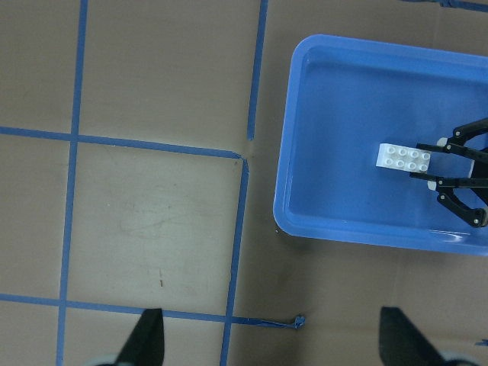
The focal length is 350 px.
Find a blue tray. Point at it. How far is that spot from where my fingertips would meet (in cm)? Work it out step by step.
Where the fingertips would meet: at (273, 310), depth ~ 16.0 cm
Blue tray: at (361, 94), depth ~ 49.4 cm
Forward = object depth - fingertip depth = 49.4 - 16.0 = 33.4 cm
Right of the fingertips ~ 14.8 cm
Down from the fingertips ~ -18.1 cm
Total distance = sqrt(forward**2 + right**2 + down**2) = sqrt(33.4**2 + 14.8**2 + (-18.1)**2) = 40.8 cm
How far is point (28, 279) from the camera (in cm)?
51.2
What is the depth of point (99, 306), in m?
0.518
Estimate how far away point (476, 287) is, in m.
0.523
